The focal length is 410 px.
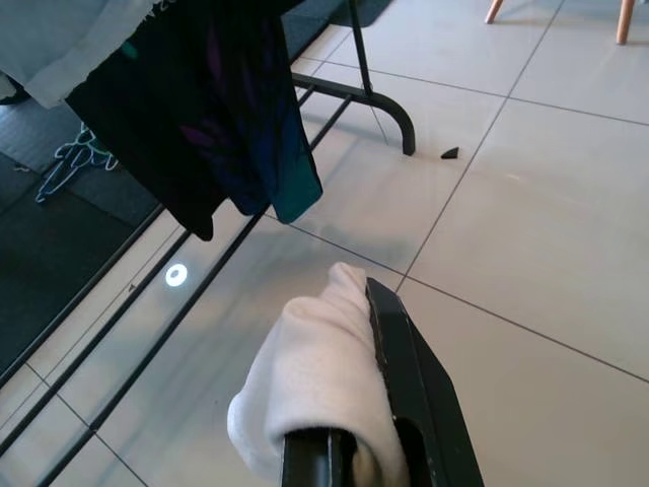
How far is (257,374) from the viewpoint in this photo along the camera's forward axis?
0.085 metres

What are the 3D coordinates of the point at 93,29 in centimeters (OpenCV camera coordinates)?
(-21.0, -19.2, 37.6)

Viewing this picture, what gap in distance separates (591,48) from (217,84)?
0.956 meters

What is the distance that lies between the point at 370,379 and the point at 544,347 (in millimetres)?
698

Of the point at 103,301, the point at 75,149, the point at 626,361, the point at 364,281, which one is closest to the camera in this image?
the point at 364,281

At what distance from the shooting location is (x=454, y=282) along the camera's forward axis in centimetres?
75.5

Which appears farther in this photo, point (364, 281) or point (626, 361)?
point (626, 361)

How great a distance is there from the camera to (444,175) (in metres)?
0.889

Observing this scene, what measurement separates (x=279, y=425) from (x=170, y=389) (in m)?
0.778

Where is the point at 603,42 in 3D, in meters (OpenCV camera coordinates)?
(0.685, -0.472, 0.978)

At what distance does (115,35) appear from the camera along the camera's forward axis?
1.248ft

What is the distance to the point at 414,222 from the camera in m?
0.846

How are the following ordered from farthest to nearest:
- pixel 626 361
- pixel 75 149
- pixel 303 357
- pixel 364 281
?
pixel 75 149 > pixel 626 361 > pixel 364 281 > pixel 303 357

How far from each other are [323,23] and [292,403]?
144.8cm

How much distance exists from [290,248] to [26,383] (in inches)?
23.04

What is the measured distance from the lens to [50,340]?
864mm

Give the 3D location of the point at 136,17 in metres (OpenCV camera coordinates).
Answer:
(-0.170, -0.202, 0.374)

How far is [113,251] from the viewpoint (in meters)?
1.030

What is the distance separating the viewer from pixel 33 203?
3.963 ft

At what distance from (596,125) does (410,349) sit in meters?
1.012

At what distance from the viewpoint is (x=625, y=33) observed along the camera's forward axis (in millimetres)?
942

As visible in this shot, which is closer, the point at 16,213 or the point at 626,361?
the point at 626,361

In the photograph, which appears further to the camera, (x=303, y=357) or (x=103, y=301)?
(x=103, y=301)
